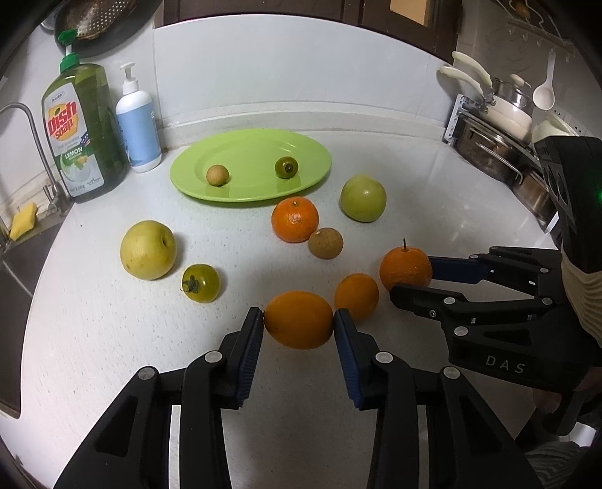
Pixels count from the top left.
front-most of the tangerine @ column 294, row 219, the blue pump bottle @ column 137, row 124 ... the tangerine
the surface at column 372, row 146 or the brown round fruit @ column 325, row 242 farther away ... the surface at column 372, row 146
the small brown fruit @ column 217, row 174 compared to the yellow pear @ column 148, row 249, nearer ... the yellow pear
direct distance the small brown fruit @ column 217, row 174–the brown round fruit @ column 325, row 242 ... 15.2 cm
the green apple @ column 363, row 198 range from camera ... 21.4 cm
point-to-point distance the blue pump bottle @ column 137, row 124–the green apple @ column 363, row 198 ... 32.7 cm
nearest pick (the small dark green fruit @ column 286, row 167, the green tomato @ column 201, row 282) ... the green tomato
